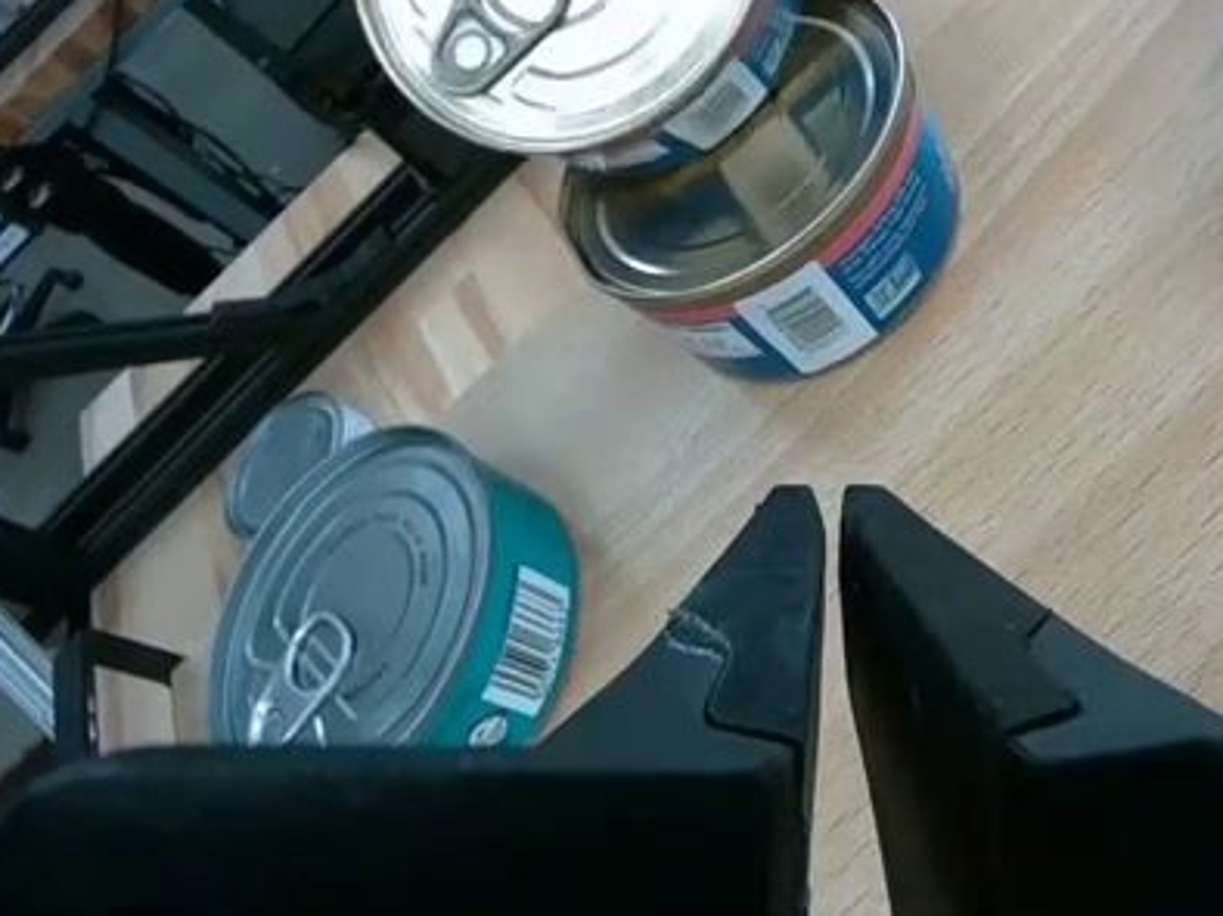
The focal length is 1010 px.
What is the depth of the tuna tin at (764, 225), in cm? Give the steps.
Real size ≈ 7.0 cm
Edge pixels: (651, 318), (919, 101)
Size in pixels = √((919 - 651)² + (318 - 101)²) = 345 px
Depth = focal length · real size / size in pixels = 1010 · 7.0 / 345 = 20.5 cm
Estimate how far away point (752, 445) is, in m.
0.23
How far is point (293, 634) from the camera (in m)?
0.23
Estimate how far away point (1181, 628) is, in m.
0.17
